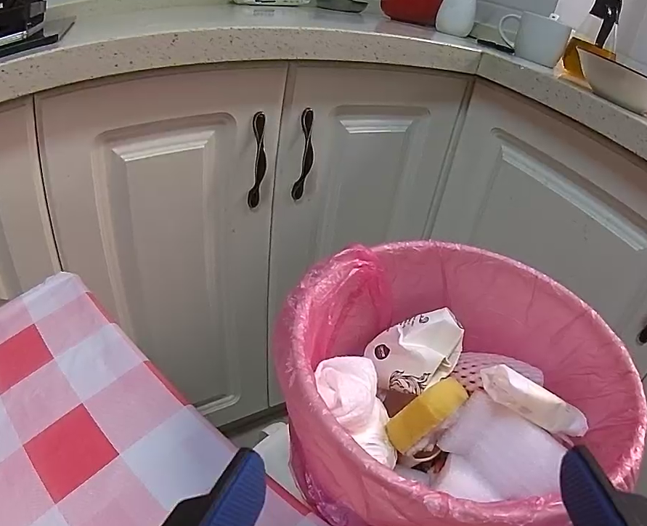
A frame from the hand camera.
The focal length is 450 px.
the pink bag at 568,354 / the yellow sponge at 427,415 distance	13.5 centimetres.
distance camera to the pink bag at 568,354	31.6 centimetres.
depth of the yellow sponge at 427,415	28.7 centimetres.
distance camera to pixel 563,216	53.8 centimetres.
